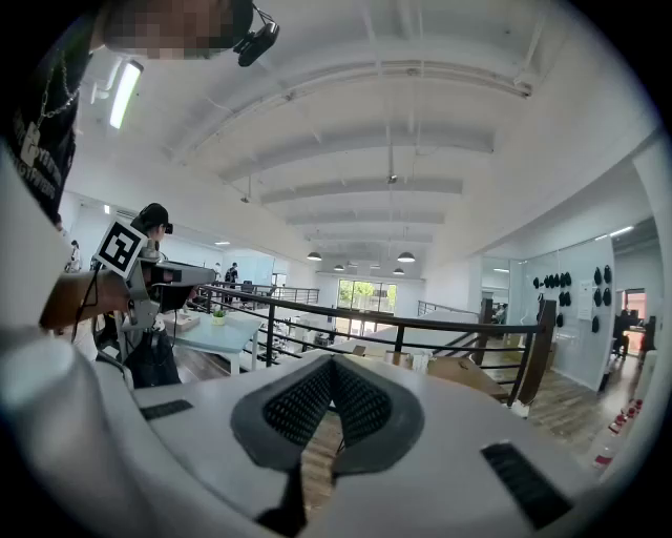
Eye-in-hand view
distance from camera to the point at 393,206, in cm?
431.4
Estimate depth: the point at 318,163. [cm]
299.8
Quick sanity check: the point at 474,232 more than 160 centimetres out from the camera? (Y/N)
Y
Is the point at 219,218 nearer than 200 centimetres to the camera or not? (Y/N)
N
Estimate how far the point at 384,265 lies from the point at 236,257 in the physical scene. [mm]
5805
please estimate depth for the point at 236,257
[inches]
216.1
